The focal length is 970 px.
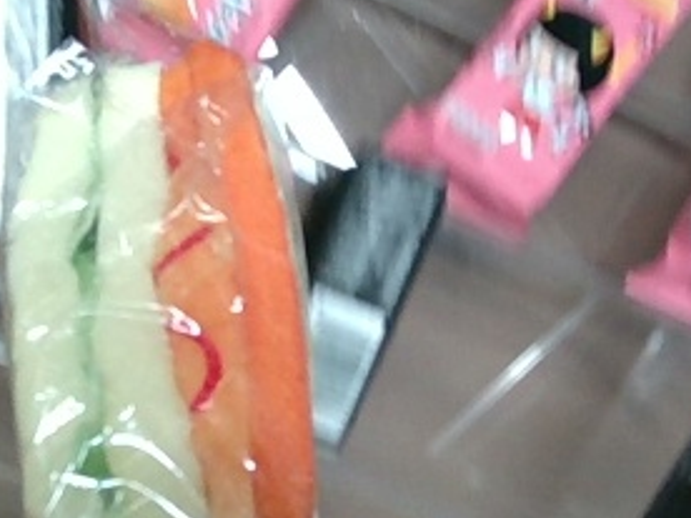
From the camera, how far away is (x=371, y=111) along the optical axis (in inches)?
15.33

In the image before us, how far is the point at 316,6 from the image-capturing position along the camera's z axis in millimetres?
385

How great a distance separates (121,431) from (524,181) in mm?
238

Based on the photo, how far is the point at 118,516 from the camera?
11.2cm

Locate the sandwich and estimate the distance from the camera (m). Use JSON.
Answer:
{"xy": [161, 429], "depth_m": 0.115}

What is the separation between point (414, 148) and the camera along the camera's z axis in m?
0.332

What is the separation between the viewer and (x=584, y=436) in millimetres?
406

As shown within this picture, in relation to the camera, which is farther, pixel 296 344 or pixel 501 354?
pixel 501 354

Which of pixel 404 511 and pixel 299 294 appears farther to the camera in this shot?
pixel 404 511

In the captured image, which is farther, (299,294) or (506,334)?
(506,334)

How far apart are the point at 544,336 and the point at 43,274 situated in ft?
1.008

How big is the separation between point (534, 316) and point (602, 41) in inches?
4.65

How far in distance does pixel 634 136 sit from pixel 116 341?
0.332m

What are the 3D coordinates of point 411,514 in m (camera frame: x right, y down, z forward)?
(0.026, 0.104, 0.393)

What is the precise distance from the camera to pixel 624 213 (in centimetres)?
40.8

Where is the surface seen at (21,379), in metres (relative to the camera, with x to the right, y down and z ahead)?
(-0.041, 0.015, 0.117)

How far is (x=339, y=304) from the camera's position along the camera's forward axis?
0.241 m

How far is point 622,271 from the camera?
40.8cm
